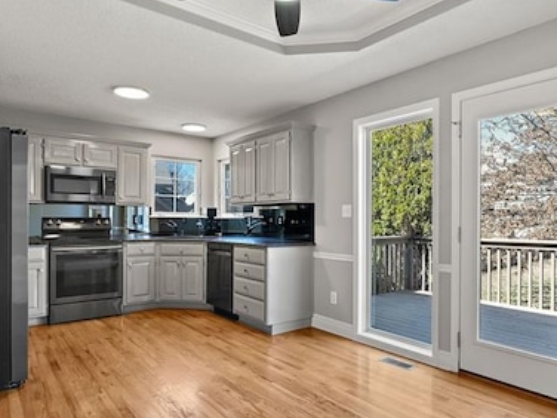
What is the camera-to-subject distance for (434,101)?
10.8 feet

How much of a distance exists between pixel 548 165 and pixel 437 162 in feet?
2.64

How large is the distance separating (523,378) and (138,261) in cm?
427

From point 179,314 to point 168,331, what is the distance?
2.53 ft

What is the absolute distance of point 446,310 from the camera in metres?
3.16

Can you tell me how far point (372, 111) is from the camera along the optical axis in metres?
3.87

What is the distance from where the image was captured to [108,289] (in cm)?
495

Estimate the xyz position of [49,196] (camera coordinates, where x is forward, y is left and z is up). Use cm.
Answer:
(492, 259, 14)

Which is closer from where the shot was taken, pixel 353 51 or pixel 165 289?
pixel 353 51

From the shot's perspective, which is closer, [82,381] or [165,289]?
[82,381]

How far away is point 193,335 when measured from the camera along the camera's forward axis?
13.7ft

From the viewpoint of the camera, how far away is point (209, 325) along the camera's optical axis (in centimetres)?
459

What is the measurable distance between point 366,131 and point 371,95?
0.33 meters

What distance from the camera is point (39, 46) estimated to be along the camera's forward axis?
10.6 ft

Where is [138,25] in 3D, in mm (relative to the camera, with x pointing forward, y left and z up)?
(2859, 916, 1206)

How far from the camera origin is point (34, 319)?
15.1 feet

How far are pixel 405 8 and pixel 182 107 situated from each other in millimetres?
2858

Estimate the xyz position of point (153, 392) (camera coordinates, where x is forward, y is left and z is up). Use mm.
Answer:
(2799, 823, -1216)

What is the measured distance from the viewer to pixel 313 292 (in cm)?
451

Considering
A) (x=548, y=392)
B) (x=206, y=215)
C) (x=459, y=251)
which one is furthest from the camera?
(x=206, y=215)

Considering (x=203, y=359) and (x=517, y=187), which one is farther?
(x=203, y=359)

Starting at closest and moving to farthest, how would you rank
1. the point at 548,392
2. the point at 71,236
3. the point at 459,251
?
the point at 548,392, the point at 459,251, the point at 71,236

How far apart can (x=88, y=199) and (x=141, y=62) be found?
228 cm
